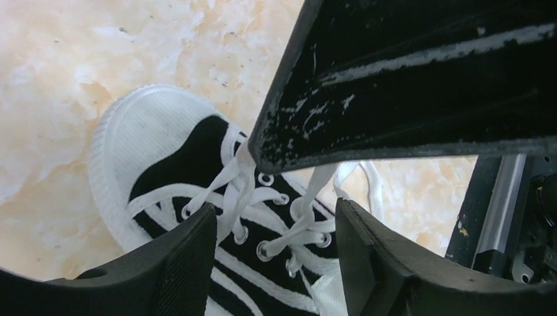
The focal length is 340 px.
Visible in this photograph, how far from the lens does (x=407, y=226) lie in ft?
0.89

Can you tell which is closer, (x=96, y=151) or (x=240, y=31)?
(x=96, y=151)

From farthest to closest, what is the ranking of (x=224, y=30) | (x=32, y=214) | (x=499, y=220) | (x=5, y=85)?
(x=499, y=220) > (x=224, y=30) > (x=5, y=85) > (x=32, y=214)

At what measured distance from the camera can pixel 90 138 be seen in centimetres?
21.5

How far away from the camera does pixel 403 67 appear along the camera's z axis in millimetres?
75

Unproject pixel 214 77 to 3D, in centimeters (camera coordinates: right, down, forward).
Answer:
(-5.0, -6.2, 26.4)

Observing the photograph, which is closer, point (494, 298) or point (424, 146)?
point (494, 298)

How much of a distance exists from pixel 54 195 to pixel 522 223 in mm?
366

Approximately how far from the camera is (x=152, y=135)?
18.5cm

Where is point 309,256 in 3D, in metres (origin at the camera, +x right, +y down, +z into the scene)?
(0.014, 0.046, 0.157)

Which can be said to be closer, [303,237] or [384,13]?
[384,13]

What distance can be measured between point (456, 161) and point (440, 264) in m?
0.27

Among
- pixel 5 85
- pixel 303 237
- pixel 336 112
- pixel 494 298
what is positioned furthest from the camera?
pixel 5 85

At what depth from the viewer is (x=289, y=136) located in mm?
97

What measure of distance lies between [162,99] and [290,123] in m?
0.12

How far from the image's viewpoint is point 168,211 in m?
0.17

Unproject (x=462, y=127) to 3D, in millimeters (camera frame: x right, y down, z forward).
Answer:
(42, -7, 77)

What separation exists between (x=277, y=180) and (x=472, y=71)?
0.12 meters

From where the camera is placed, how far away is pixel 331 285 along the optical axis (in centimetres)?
15.6

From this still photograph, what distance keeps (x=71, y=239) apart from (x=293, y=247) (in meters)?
0.13

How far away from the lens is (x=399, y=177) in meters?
0.29

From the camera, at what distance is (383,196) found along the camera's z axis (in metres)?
0.27

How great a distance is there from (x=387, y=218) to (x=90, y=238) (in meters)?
0.21
